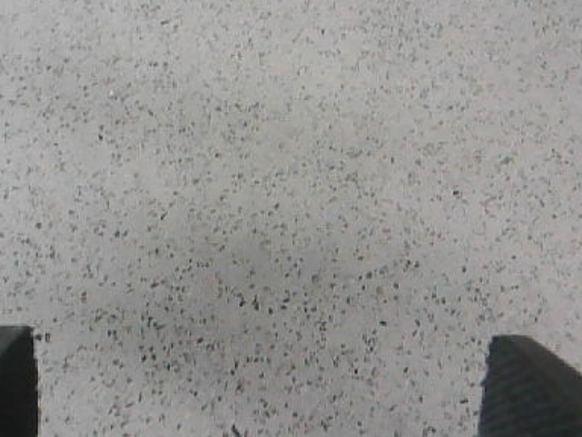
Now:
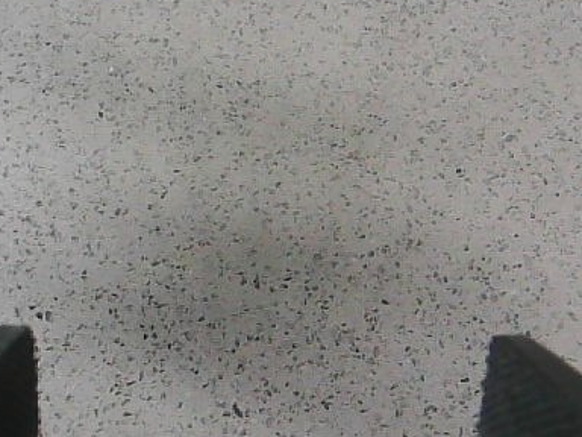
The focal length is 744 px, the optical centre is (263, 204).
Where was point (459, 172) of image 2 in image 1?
[457, 194]
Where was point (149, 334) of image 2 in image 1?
[148, 356]
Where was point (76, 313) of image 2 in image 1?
[75, 334]
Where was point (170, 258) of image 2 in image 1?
[169, 280]
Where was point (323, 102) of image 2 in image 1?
[321, 125]
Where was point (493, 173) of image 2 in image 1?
[490, 195]
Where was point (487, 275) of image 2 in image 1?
[484, 296]
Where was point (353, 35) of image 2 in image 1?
[351, 59]
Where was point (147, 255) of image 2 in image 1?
[147, 277]
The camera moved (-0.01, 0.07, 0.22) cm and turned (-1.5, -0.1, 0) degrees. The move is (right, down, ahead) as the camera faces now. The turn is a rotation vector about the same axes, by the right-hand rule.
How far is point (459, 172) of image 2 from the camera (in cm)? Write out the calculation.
Same point in image 1: (457, 194)
Lens distortion: small
With the camera's turn undone = (457, 194) rotated by (1.5, 0.1, 0) degrees = (459, 174)
Parallax in y = 174 − 172 = 2 px, too small to triangulate
Depth ≈ 32.3 cm
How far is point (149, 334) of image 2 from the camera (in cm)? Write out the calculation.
Same point in image 1: (148, 356)
Lens distortion: small
With the camera's turn undone = (148, 356) rotated by (1.5, 0.1, 0) degrees = (150, 336)
Parallax in y = 336 − 334 = 2 px, too small to triangulate
Depth ≈ 29.1 cm
